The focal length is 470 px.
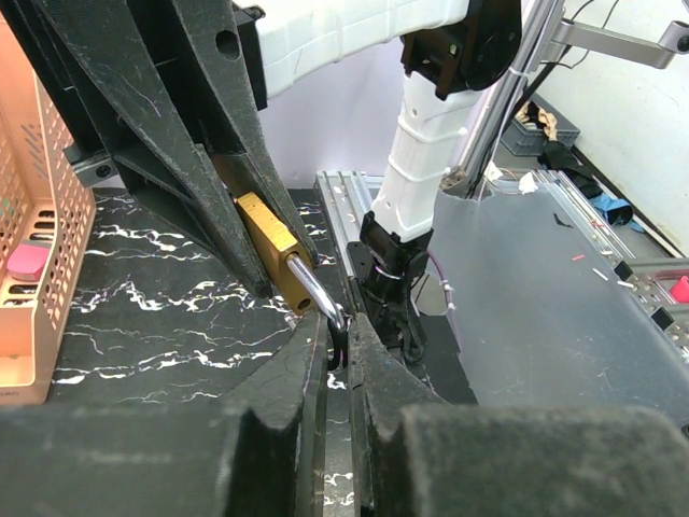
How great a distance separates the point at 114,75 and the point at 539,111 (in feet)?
9.581

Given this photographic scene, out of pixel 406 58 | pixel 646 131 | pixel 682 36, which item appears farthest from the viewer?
pixel 646 131

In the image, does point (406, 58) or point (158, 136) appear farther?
point (406, 58)

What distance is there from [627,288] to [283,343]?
0.617 m

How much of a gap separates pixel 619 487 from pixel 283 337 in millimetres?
584

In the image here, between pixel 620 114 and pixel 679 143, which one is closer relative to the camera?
pixel 679 143

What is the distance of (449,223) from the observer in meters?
0.846

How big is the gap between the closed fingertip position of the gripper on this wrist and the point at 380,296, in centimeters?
49.7

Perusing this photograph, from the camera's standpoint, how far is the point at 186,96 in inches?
6.56

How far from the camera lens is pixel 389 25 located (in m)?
0.329

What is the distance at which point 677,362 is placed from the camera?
710 mm

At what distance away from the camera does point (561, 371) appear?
653 millimetres

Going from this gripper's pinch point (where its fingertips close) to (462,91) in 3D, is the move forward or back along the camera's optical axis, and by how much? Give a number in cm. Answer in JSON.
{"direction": "forward", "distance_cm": 27.5}

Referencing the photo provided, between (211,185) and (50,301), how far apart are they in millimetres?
463

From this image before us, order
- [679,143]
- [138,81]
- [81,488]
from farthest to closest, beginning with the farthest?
[679,143] > [138,81] > [81,488]

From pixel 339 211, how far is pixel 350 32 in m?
0.495

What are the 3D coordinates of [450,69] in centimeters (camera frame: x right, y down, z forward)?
(9.2, -16.3, 40.3)

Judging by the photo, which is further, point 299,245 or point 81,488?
point 299,245

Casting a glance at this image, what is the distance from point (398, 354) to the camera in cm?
61.6

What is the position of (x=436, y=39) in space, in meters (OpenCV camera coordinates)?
(0.079, -0.187, 0.398)

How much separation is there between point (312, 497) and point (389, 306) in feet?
1.923

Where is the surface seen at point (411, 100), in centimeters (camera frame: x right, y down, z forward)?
(6.5, -15.3, 45.3)

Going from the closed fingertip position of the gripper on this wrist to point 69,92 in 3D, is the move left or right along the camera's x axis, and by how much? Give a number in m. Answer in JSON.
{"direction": "left", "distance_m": 0.093}

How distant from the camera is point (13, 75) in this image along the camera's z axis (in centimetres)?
54.4

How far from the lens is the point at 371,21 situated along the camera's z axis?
12.53 inches

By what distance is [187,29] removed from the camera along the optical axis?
145 mm

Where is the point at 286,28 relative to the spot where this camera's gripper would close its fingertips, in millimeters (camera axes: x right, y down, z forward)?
(-32, -155, 126)
